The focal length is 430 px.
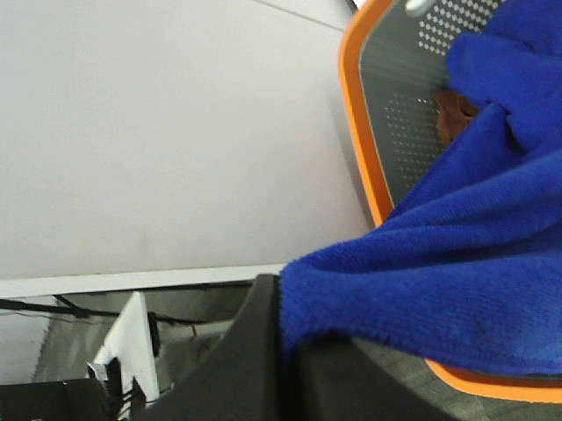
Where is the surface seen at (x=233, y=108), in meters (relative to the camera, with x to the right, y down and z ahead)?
(-0.052, -0.093, 0.487)

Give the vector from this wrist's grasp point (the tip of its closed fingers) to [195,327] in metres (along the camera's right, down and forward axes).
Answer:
(-0.395, 0.610, 1.926)

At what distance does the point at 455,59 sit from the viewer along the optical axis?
477mm

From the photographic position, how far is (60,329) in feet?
14.106

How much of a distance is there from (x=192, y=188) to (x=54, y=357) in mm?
4829

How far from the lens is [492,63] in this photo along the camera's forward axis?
0.428m

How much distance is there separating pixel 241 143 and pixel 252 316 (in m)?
0.388

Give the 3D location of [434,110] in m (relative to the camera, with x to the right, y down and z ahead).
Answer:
(0.190, -0.100, 0.535)

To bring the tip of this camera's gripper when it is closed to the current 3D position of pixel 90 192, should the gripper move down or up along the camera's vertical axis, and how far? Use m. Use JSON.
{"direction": "up", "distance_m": 0.031}

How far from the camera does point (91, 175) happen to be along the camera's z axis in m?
0.358

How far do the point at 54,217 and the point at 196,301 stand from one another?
2305mm

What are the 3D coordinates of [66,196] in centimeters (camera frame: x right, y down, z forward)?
(-16.5, 0.4, 33.9)

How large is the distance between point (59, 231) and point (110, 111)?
125 mm

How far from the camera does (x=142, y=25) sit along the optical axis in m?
0.467

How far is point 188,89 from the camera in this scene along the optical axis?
46.3 centimetres

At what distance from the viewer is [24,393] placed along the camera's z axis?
140.9 cm

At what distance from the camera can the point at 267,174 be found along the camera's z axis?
0.471m

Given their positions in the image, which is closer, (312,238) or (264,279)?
(264,279)

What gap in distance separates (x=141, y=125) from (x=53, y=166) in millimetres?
91

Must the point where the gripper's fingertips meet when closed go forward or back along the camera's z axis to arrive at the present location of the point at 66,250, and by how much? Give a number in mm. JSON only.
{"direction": "forward", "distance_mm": 201}

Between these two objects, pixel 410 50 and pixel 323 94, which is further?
pixel 323 94

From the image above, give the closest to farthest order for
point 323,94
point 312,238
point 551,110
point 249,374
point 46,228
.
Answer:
point 249,374
point 46,228
point 551,110
point 312,238
point 323,94

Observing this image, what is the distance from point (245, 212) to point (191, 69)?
174 millimetres

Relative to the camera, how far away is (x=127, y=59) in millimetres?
435

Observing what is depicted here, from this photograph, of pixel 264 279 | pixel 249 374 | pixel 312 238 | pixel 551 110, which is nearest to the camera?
pixel 249 374

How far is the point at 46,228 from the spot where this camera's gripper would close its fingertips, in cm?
26.4

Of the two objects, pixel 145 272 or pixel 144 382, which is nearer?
pixel 145 272
